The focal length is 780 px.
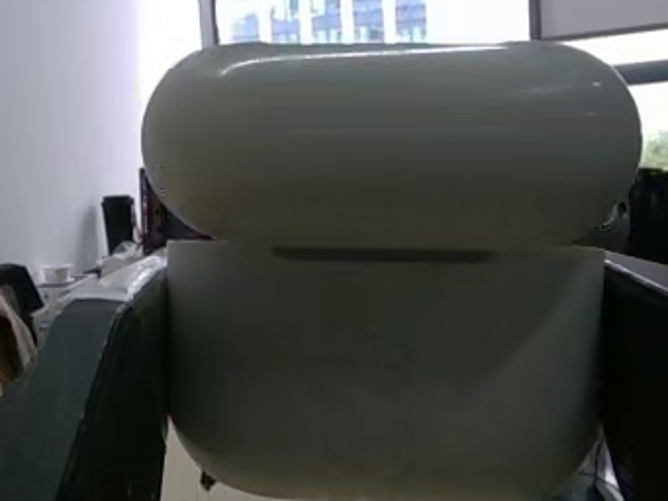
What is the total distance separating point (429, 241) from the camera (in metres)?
0.08

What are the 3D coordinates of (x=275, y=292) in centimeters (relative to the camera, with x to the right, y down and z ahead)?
(-0.7, 0.5, 9.0)

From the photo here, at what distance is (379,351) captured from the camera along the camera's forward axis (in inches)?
3.53

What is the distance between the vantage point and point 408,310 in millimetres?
89

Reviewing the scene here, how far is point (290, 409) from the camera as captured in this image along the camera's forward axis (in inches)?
3.58

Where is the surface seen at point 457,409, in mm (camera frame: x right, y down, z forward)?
(14, 18, 89)

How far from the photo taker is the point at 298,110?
0.248 ft

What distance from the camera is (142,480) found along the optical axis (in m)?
0.08

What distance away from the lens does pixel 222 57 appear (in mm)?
80

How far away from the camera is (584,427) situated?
90 millimetres

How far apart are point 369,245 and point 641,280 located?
0.100 feet

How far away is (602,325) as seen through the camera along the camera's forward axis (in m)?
0.09

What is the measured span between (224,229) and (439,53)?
29 mm

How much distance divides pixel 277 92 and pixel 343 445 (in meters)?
0.04

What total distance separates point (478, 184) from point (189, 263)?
0.04 meters

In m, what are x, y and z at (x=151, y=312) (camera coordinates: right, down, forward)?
(-0.021, 0.007, 0.088)

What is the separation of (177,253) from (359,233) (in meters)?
0.03

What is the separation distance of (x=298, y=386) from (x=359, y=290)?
1.3cm
